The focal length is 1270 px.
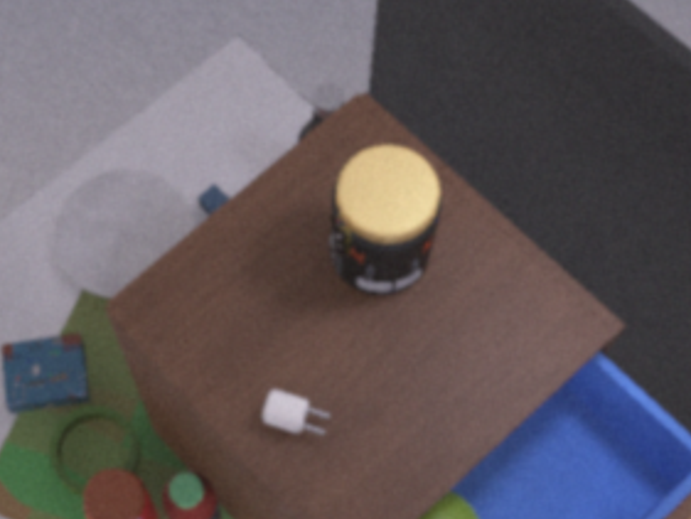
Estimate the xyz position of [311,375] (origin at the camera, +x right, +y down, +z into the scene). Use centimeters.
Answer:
(-2.7, 8.7, 96.9)

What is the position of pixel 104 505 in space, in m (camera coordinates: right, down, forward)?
(-0.225, 0.230, 1.173)

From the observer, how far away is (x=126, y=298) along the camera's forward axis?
987 mm

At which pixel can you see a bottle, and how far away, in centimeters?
(193, 505), 117.4 centimeters

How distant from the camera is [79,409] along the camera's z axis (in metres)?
1.303

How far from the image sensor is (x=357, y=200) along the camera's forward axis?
90.1 centimetres

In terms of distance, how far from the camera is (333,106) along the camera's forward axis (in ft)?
3.981

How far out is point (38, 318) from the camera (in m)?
1.365

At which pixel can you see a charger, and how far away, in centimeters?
(288, 412), 93.3 centimeters

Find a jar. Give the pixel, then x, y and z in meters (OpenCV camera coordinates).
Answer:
[121, 510], at (-0.209, 0.234, 1.172)

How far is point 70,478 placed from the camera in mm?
1275

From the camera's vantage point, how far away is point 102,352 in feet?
4.437

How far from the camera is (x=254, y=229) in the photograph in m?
1.013
